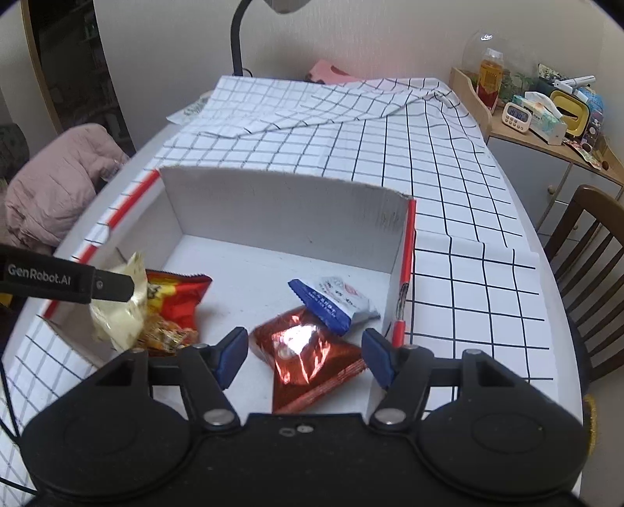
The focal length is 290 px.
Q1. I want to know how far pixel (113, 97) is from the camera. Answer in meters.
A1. 2.128

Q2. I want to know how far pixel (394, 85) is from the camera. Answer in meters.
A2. 0.633

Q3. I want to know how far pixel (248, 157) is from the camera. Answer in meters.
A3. 0.488

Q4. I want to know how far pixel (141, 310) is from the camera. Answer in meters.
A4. 0.209

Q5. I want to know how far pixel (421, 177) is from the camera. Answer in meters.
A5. 0.435

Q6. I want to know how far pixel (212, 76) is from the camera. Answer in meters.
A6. 0.809

